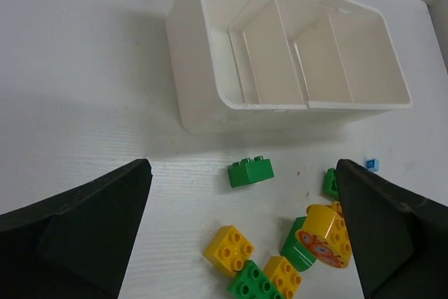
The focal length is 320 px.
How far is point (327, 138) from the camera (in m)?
0.426
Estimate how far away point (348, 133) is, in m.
0.458
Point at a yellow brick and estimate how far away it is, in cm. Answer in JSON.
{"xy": [230, 248], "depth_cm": 27.5}
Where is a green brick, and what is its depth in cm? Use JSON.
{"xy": [302, 259], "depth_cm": 31.8}
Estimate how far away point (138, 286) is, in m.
0.241
